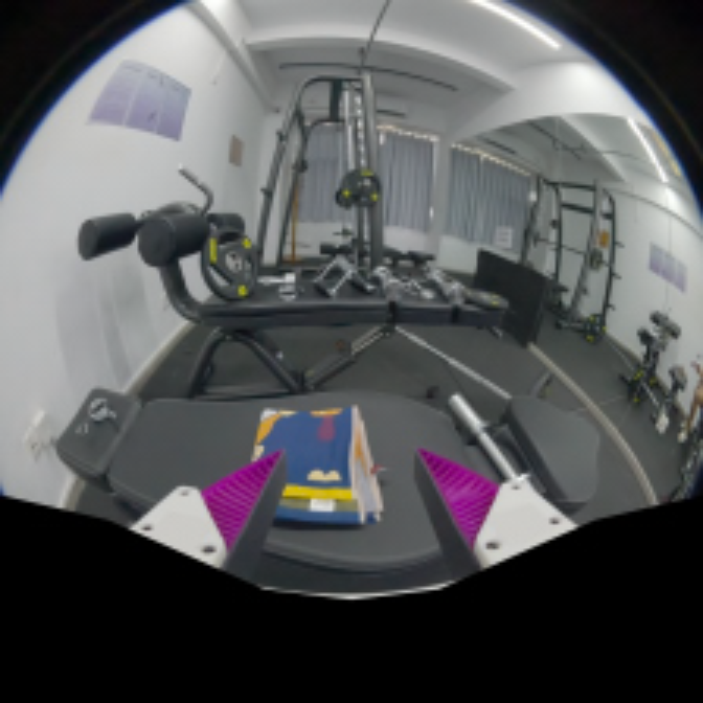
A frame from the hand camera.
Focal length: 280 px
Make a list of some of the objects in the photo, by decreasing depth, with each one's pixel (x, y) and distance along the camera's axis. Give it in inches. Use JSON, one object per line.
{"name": "gray curtain", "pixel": [484, 196], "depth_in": 160.7}
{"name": "gray curtain", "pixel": [318, 186], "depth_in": 154.6}
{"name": "gray curtain", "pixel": [406, 164], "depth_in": 151.6}
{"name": "black weight plate", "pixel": [227, 258], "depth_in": 31.8}
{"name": "silver metal bar", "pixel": [456, 403], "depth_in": 24.5}
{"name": "black weight bench", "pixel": [171, 233], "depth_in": 21.1}
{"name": "black weight bench", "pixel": [177, 425], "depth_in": 17.1}
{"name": "blue book", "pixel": [331, 469], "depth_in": 14.5}

